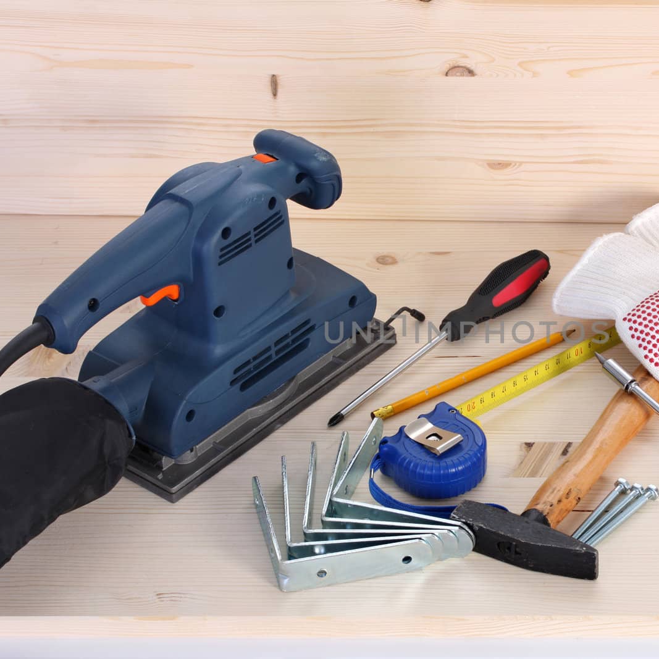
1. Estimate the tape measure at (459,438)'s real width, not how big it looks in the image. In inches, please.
2.8 in
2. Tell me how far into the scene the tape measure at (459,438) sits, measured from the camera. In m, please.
0.842 m
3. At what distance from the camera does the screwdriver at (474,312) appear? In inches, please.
38.4 in
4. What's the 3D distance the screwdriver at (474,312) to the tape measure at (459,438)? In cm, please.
15.5 cm
